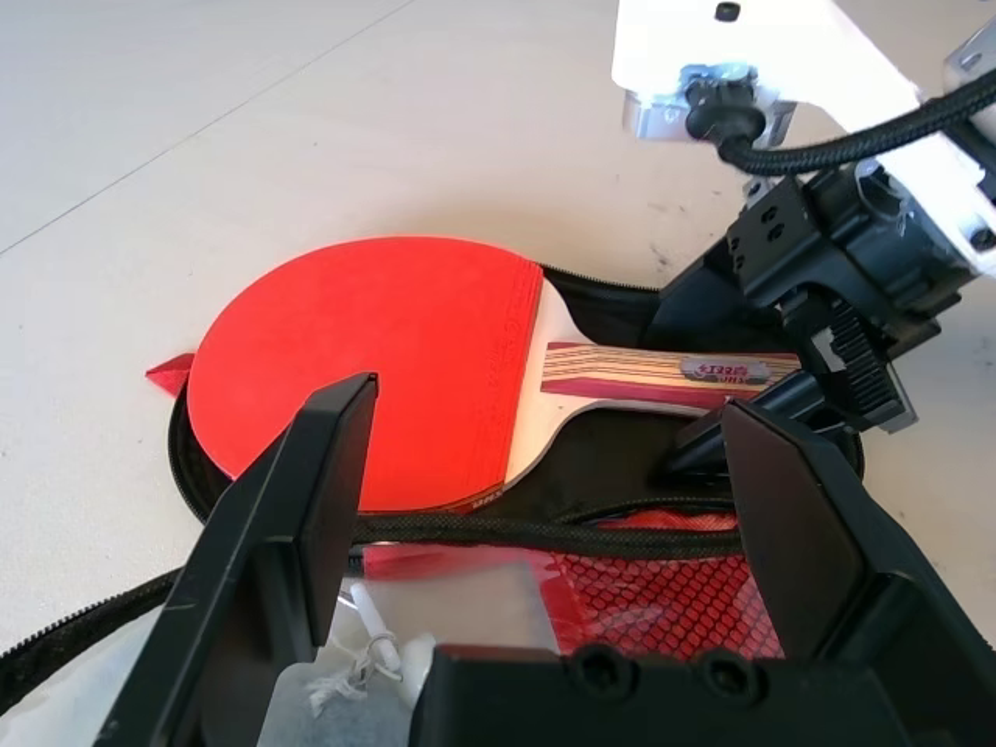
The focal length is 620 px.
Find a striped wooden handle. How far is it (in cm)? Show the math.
Pixel: (579, 369)
Edge pixels: (668, 402), (671, 353)
Size in the image = √((671 - 668)² + (402 - 353)²) = 49 px
True size ≈ 2.1 cm
Distance = focal length · true size / size in the image = 620 · 2.1 / 49 = 26.6 cm
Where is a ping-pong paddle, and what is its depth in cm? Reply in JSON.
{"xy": [455, 319], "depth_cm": 27.3}
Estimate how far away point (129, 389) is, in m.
0.289
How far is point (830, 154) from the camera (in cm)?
13.3
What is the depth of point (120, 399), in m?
0.286
